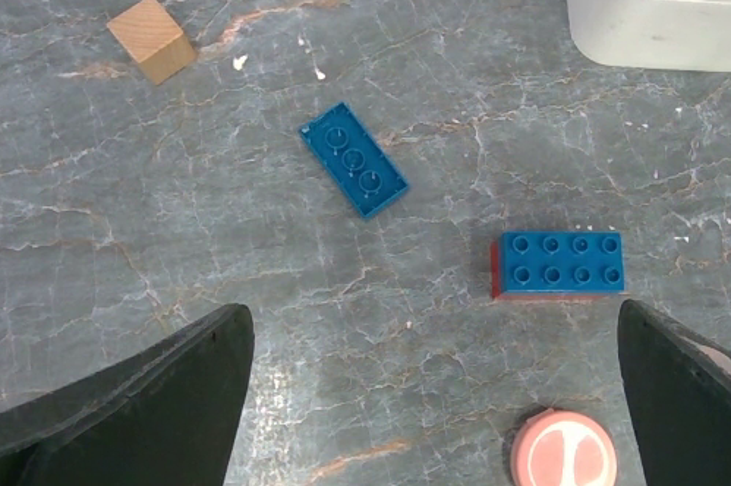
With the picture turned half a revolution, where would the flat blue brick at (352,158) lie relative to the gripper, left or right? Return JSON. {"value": "right"}
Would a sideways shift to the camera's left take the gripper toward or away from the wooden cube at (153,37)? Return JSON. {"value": "toward"}
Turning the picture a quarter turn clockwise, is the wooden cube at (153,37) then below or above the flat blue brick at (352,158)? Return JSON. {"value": "above"}
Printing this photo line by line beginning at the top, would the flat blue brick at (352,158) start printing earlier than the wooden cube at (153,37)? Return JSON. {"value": "no"}
